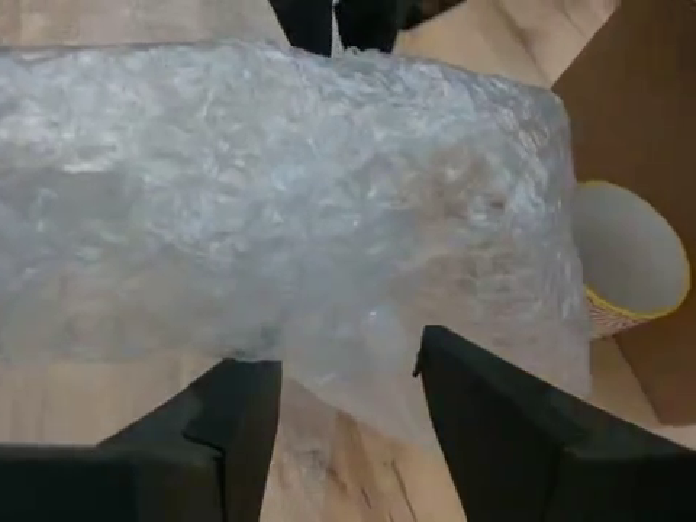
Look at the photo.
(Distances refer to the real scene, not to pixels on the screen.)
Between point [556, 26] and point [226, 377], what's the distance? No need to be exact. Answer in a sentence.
The distance from point [556, 26] to point [226, 377] is 24 inches.

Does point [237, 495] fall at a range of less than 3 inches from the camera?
yes

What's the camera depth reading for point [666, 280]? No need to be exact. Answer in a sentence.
Along the camera's viewing axis, point [666, 280] is 11 inches out.

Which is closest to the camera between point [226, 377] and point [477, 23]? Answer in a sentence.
Of point [226, 377] and point [477, 23], the shallower in depth is point [226, 377].

